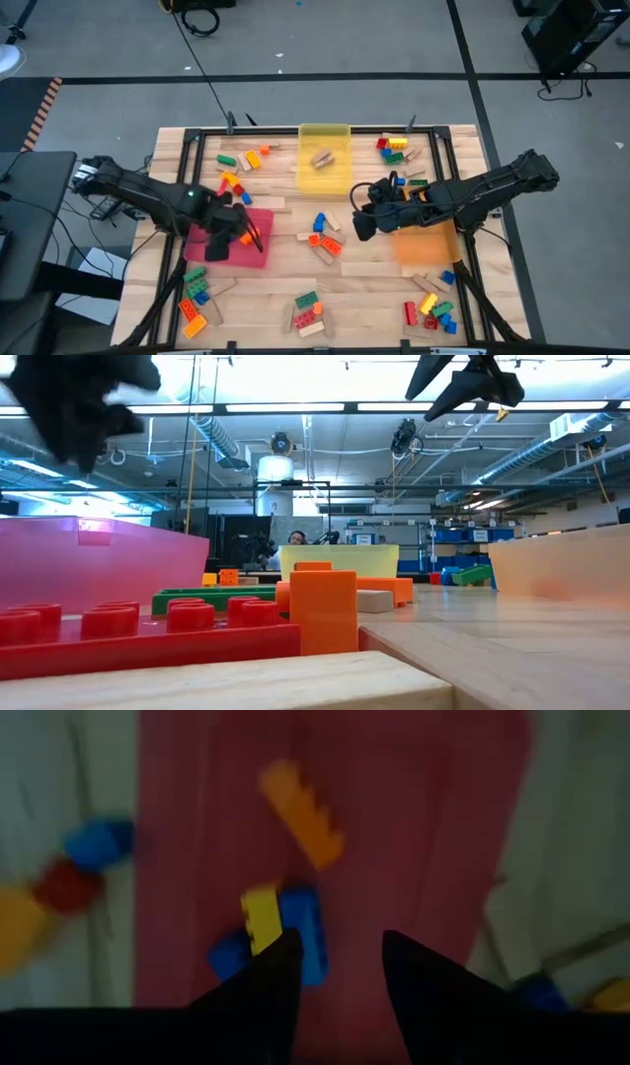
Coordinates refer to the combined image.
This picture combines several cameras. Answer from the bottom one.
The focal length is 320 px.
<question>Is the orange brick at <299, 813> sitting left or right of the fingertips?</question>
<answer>left</answer>
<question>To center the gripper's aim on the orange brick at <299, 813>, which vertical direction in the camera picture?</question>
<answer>up</answer>
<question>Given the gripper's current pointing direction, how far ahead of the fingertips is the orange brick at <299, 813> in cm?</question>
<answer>9.8 centimeters</answer>
